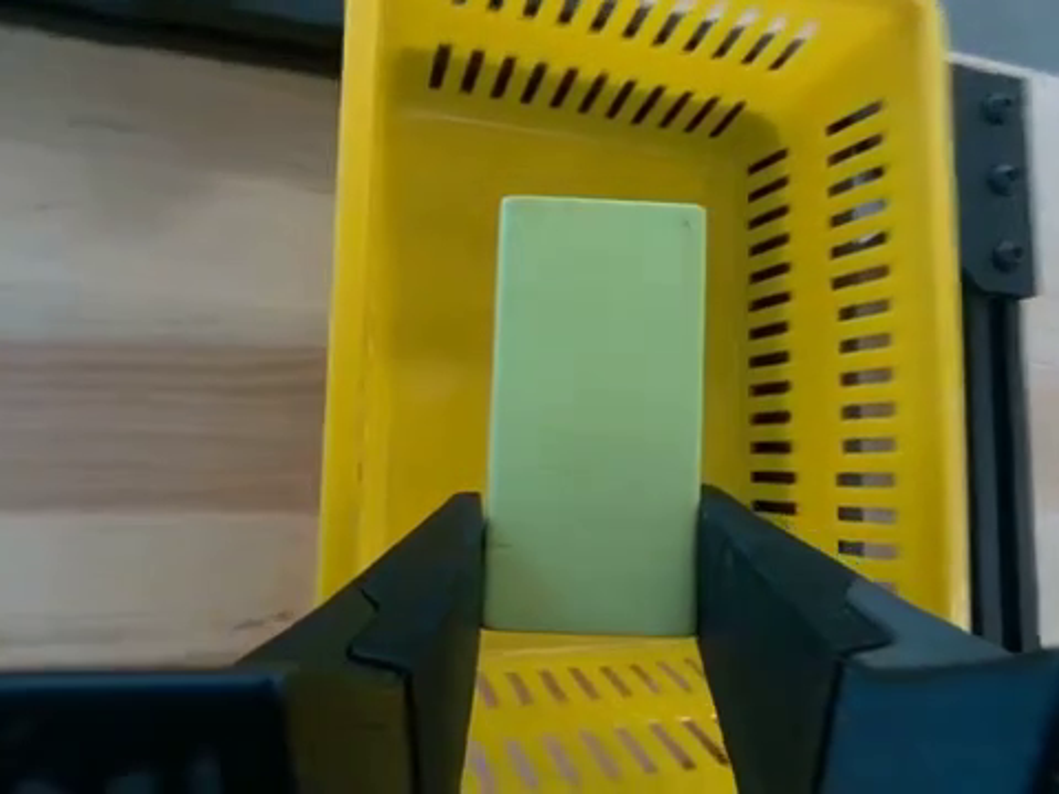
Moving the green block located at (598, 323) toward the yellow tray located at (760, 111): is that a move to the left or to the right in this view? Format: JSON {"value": "right"}
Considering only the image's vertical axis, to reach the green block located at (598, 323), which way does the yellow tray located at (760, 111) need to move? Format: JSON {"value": "down"}
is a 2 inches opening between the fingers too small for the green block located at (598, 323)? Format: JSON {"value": false}
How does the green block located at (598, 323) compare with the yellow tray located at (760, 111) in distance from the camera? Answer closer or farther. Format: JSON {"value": "closer"}
